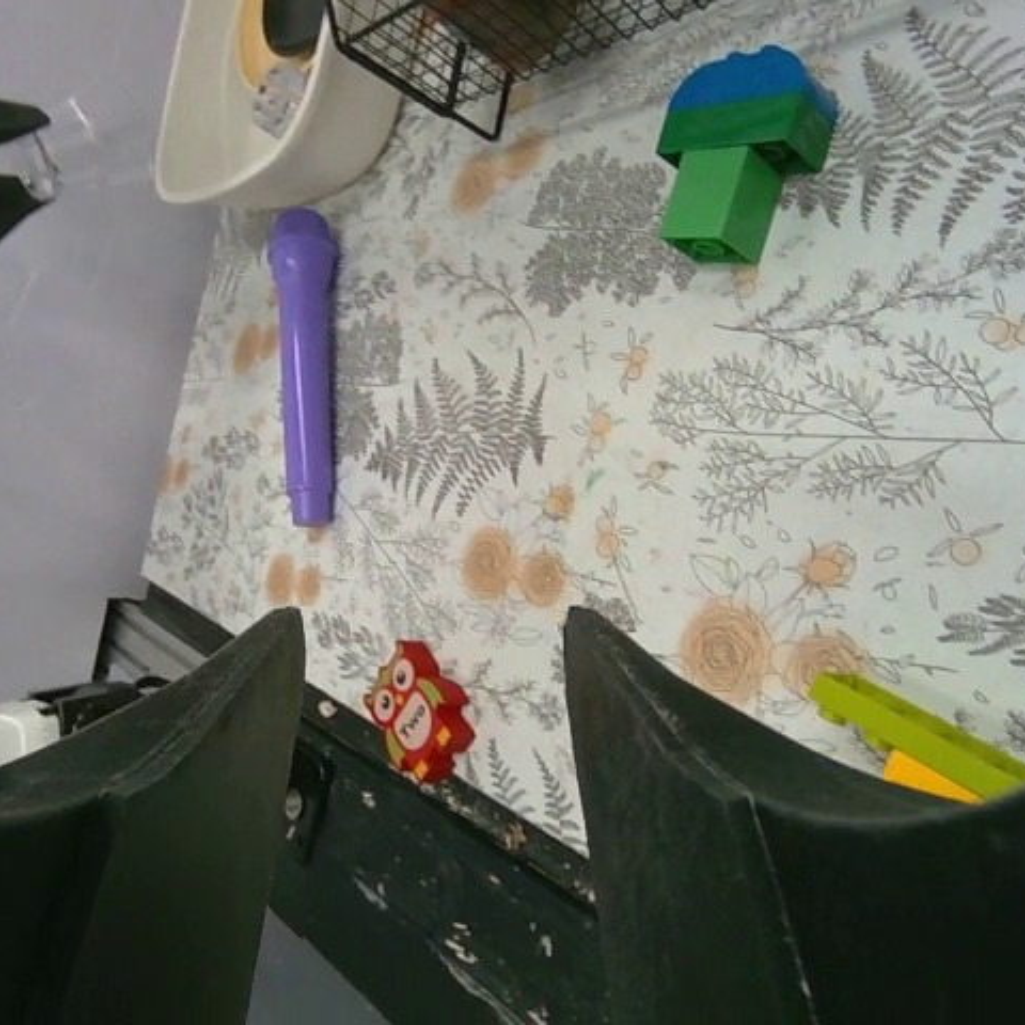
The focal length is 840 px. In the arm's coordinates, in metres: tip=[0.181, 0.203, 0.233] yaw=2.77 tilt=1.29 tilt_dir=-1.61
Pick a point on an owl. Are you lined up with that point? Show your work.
Owl: pixel (419, 703)
Spot straight below the gripper: (914, 687)
Error right in the image ~ -0.241 m
Error up in the image ~ 0.005 m
Image right, in the arm's axes = (cos(yaw), sin(yaw)) = (cos(2.77), sin(2.77)) = (-0.932, 0.363)
Image up, in the arm's axes = (-sin(yaw), cos(yaw)) = (-0.363, -0.932)
Move = error right * image right + error up * image up = -0.241 * (-0.932, 0.363) + 0.005 * (-0.363, -0.932) = (0.223, -0.092) m
Target = tip + move = (0.181, 0.203) + (0.223, -0.092) = (0.404, 0.111) m
Distance to move = sqrt(0.223**2 + (-0.092)**2) = 0.241 m
Lined up (within 0.02 m)? 0.241 >= 0.02, so no
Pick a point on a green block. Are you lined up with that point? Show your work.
Green block: pixel (727, 191)
Spot straight below the gripper: (914, 687)
Error right in the image ~ -0.030 m
Error up in the image ~ 0.199 m
Image right, in the arm's axes = (cos(yaw), sin(yaw)) = (cos(2.77), sin(2.77)) = (-0.932, 0.363)
Image up, in the arm's axes = (-sin(yaw), cos(yaw)) = (-0.363, -0.932)
Move = error right * image right + error up * image up = -0.030 * (-0.932, 0.363) + 0.199 * (-0.363, -0.932) = (-0.044, -0.196) m
Target = tip + move = (0.181, 0.203) + (-0.044, -0.196) = (0.137, 0.007) m
Distance to move = sqrt((-0.044)**2 + (-0.196)**2) = 0.201 m
Lined up (within 0.02 m)? 0.201 >= 0.02, so no
